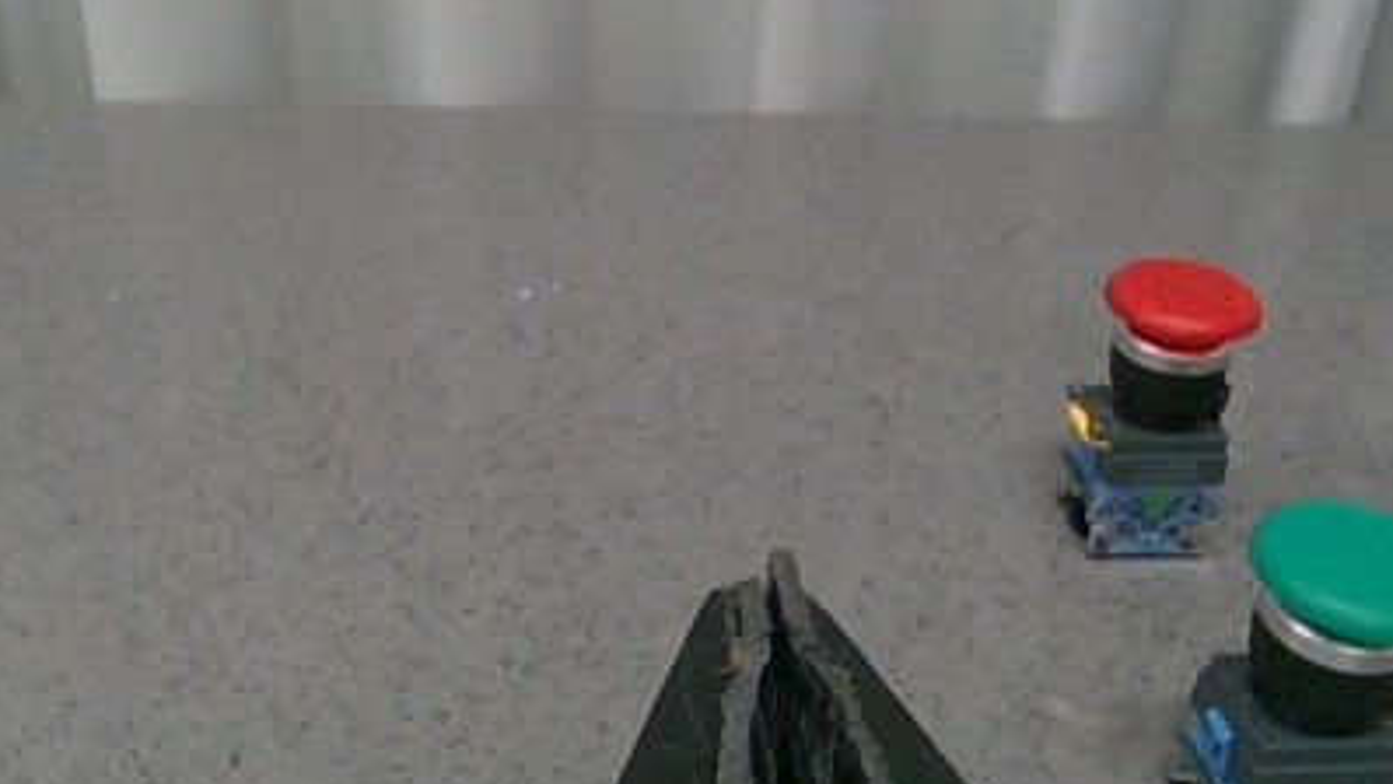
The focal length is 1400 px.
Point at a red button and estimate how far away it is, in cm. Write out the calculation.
Pixel: (1181, 302)
Endpoints: (1103, 290), (1261, 322)
Apparent span = sqrt((1261 - 1103)^2 + (322 - 290)^2) = 161 px
True span ≈ 3.8 cm
Distance from the camera = focal length * true span / apparent span = 1400 * 3.8 / 161 = 33.0 cm
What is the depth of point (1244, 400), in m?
0.455
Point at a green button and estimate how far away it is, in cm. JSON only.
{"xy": [1366, 579], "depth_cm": 26.2}
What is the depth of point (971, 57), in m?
0.674
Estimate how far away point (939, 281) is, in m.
0.527
